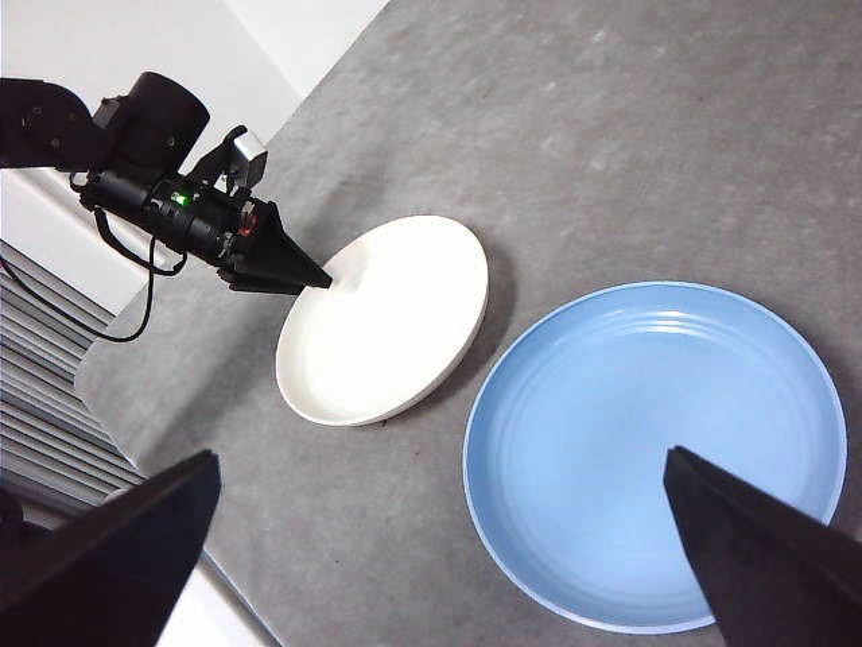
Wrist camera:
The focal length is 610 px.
Are the jaws nearer the white plate at (x=369, y=344) or the blue plate at (x=641, y=370)?
the blue plate
